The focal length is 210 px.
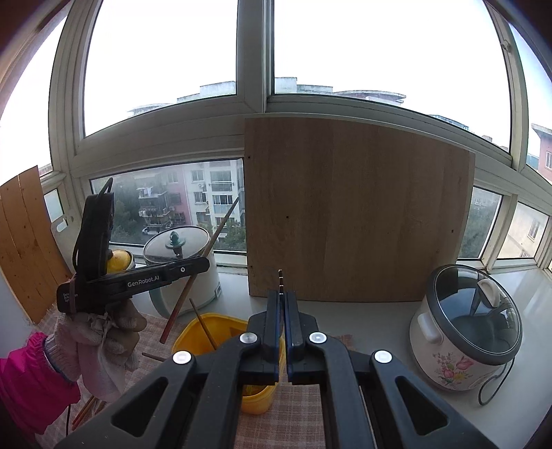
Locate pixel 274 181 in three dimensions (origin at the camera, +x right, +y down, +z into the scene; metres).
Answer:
(-0.007, -0.118, 0.416)

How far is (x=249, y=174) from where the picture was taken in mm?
416

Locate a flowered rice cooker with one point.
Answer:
(465, 327)

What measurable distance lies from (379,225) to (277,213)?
22.2 cm

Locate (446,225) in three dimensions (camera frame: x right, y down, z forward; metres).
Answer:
(0.410, -0.036, 0.393)

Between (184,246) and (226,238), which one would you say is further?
(226,238)

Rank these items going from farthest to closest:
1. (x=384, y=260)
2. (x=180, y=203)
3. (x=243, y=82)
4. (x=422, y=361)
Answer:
(x=180, y=203) > (x=384, y=260) > (x=243, y=82) > (x=422, y=361)

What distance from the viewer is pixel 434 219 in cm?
39.5

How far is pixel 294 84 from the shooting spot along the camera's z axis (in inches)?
16.03

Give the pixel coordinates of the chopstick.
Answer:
[214, 238]

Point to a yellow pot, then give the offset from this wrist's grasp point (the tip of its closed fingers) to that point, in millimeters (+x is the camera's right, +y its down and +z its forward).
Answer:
(119, 262), offset (-455, 27, 353)

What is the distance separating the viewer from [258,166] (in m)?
0.41

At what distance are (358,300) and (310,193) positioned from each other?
29.5cm

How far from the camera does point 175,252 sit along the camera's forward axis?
1.386 feet

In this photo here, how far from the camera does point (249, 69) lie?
1.114 feet

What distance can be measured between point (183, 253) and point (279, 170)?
26.3cm

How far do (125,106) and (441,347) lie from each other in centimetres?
93.1

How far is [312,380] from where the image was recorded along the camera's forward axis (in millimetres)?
67

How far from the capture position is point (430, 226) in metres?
0.40

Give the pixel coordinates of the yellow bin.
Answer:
(220, 325)

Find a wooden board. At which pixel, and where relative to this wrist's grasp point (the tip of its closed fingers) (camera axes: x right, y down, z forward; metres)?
(355, 210), offset (0.160, -0.097, 0.286)

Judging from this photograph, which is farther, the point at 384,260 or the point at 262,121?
the point at 384,260
